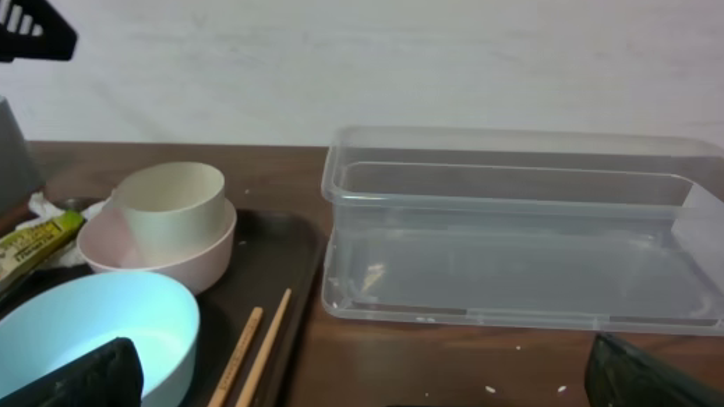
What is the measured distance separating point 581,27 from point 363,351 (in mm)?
446

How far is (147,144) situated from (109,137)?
0.186 ft

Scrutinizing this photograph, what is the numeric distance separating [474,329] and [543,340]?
47 mm

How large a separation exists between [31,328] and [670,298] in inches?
17.67

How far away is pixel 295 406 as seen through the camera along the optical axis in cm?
26.8

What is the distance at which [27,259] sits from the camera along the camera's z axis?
1.132ft

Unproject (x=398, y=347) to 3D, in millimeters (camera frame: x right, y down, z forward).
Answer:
(25, 99, 310)

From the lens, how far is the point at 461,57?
1.782ft

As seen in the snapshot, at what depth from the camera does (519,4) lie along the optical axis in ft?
1.677

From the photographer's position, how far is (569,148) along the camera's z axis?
0.396m

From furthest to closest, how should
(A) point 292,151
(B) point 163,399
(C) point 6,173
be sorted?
1. (A) point 292,151
2. (C) point 6,173
3. (B) point 163,399

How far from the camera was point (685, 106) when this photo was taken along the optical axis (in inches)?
22.03

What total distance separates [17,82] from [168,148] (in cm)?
21.1

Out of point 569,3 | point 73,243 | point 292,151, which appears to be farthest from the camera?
point 292,151

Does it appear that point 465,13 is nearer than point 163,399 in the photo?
No

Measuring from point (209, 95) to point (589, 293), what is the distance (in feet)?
1.597

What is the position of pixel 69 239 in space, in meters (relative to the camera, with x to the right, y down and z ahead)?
(-0.243, 0.029, 0.368)

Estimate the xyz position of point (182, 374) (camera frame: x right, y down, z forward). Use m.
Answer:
(-0.100, 0.095, 0.247)

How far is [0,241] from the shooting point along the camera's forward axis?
34.7 cm

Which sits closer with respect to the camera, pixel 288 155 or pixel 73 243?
pixel 73 243

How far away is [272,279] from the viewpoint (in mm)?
365

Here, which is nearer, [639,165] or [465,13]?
[639,165]

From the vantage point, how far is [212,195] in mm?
313
